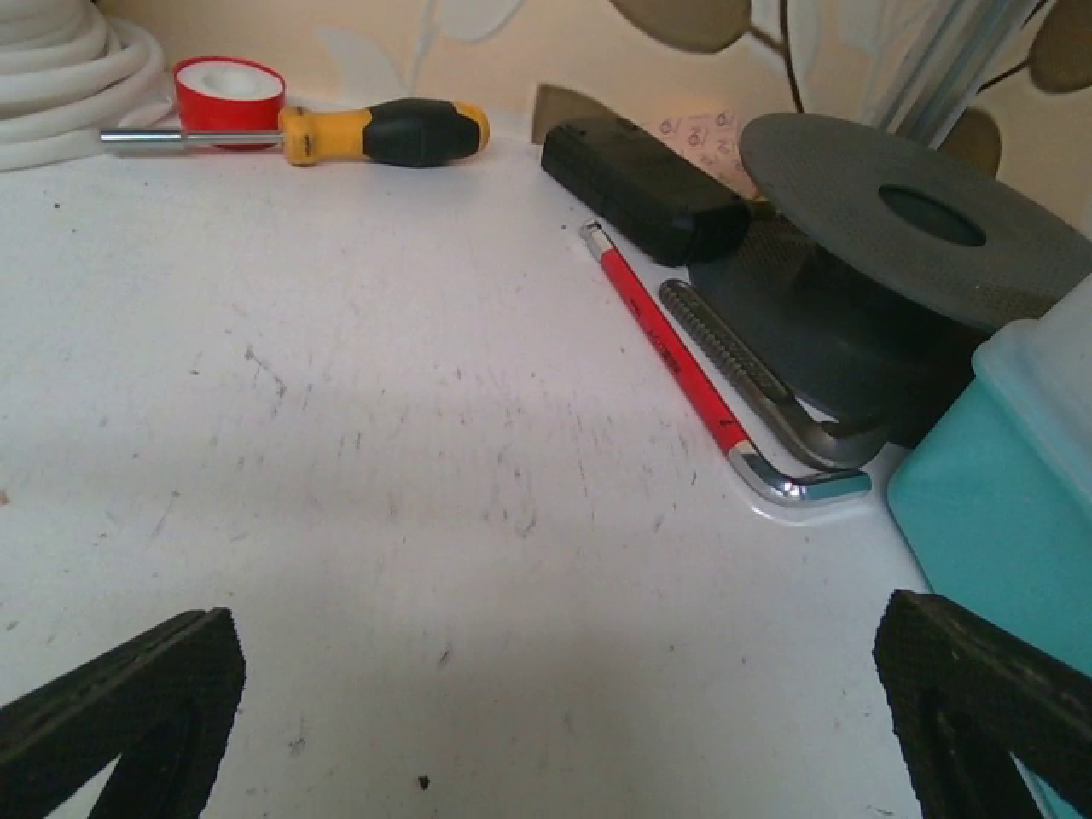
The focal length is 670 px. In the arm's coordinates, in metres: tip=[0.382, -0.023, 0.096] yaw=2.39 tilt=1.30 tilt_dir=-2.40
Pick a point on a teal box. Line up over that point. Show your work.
Teal box: at (1007, 495)
Going straight down, the gripper lands at: (451, 811)
Gap right in the image: about 0.161 m
Gap up in the image: about 0.089 m
Image right, in the arm's axes = (cos(yaw), sin(yaw)) = (cos(2.39), sin(2.39)) = (-0.731, 0.683)
Image up, in the arm's axes = (-sin(yaw), cos(yaw)) = (-0.683, -0.731)
Move = gap right * image right + gap up * image up = 0.161 * (-0.731, 0.683) + 0.089 * (-0.683, -0.731) = (-0.178, 0.045) m
Target = tip + move = (0.382, -0.023) + (-0.178, 0.045) = (0.204, 0.022) m
Distance to move = sqrt((-0.178)^2 + 0.045^2) = 0.184 m
Lined up before moving (within 0.02 m)? 0.184 >= 0.02, so no
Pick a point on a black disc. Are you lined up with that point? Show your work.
Black disc: at (905, 222)
Going straight down, the gripper lands at: (451, 811)
Gap right in the image: about 0.173 m
Gap up in the image: about 0.234 m
Image right, in the arm's axes = (cos(yaw), sin(yaw)) = (cos(2.39), sin(2.39)) = (-0.731, 0.683)
Image up, in the arm's axes = (-sin(yaw), cos(yaw)) = (-0.683, -0.731)
Move = gap right * image right + gap up * image up = 0.173 * (-0.731, 0.683) + 0.234 * (-0.683, -0.731) = (-0.286, -0.053) m
Target = tip + move = (0.382, -0.023) + (-0.286, -0.053) = (0.096, -0.076) m
Distance to move = sqrt((-0.286)^2 + (-0.053)^2) = 0.291 m
Lined up (within 0.02 m)? 0.291 >= 0.02, so no
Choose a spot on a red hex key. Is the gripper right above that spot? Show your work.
Red hex key: at (683, 359)
Going straight down, the gripper lands at: (451, 811)
Gap right in the image: about 0.080 m
Gap up in the image: about 0.177 m
Image right, in the arm's axes = (cos(yaw), sin(yaw)) = (cos(2.39), sin(2.39)) = (-0.731, 0.683)
Image up, in the arm's axes = (-sin(yaw), cos(yaw)) = (-0.683, -0.731)
Move = gap right * image right + gap up * image up = 0.080 * (-0.731, 0.683) + 0.177 * (-0.683, -0.731) = (-0.179, -0.075) m
Target = tip + move = (0.382, -0.023) + (-0.179, -0.075) = (0.203, -0.098) m
Distance to move = sqrt((-0.179)^2 + (-0.075)^2) = 0.194 m
Lined up (within 0.02 m)? 0.194 >= 0.02, so no
